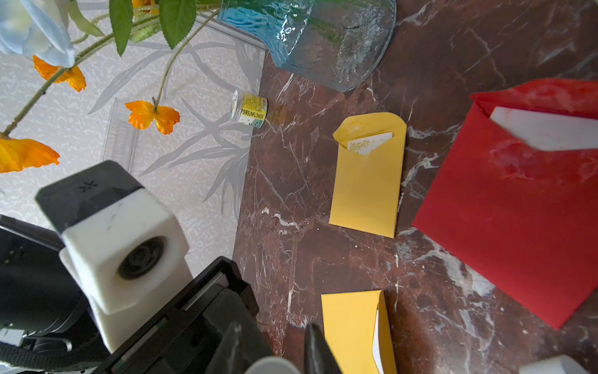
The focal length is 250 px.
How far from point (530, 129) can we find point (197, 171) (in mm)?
744

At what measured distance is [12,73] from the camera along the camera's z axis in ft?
1.757

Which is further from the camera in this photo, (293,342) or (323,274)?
(293,342)

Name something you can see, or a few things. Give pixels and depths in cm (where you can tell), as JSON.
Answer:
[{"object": "white card", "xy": [556, 130], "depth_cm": 17.5}, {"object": "red envelope", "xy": [522, 229], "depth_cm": 18.1}, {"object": "blue glass vase", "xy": [309, 27]}, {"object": "yellow envelope", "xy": [365, 192], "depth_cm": 30.9}]

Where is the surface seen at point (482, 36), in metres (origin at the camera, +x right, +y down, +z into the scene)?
(0.151, -0.117, 0.228)

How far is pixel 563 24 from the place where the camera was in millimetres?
185

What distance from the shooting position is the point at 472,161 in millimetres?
213

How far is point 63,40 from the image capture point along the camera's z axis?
0.451ft

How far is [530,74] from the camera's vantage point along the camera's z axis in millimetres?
195

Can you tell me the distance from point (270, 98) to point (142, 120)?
0.395 meters

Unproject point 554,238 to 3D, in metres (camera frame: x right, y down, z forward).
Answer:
(0.153, 0.029, 0.168)

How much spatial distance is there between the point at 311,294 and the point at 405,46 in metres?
0.323

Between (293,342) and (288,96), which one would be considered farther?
(288,96)

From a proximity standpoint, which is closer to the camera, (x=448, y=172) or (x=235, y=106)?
(x=448, y=172)

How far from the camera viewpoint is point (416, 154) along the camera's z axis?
10.27 inches

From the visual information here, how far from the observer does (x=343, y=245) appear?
1.085 feet

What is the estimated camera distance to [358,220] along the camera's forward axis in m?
0.313

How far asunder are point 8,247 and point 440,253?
29.9 cm
